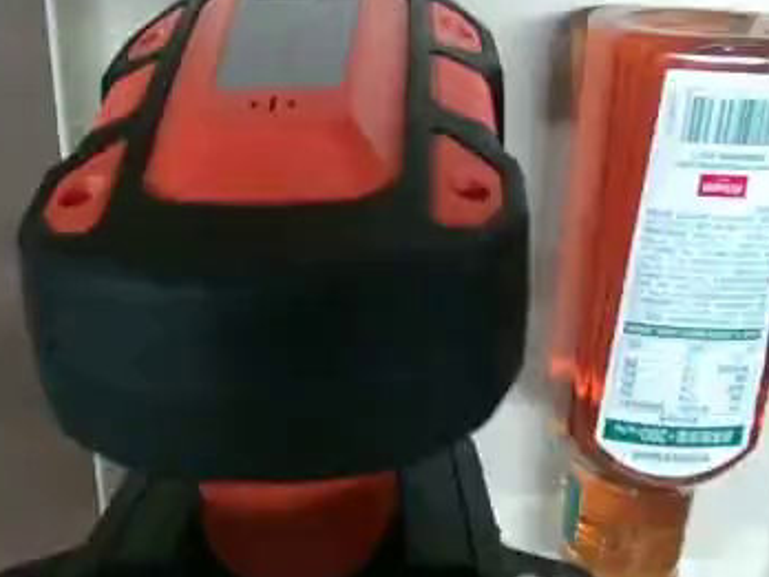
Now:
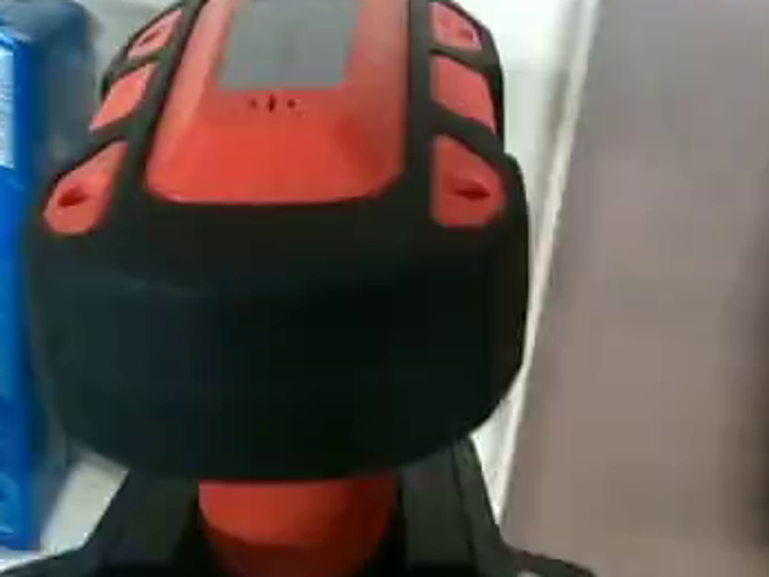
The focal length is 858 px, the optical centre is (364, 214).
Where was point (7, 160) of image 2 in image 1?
hidden
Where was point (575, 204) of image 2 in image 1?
out of view
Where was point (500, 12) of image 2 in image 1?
out of view
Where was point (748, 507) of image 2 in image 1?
out of view
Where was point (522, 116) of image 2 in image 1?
out of view
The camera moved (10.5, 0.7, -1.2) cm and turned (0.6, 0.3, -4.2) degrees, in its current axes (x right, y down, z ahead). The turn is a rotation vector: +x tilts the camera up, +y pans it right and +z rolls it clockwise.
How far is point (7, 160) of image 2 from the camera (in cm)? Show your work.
In image 1: hidden, so can't triangulate
Depth ≈ 23.5 cm
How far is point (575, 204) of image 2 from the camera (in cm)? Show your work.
In image 1: out of view, so can't triangulate
Depth ≈ 28.5 cm
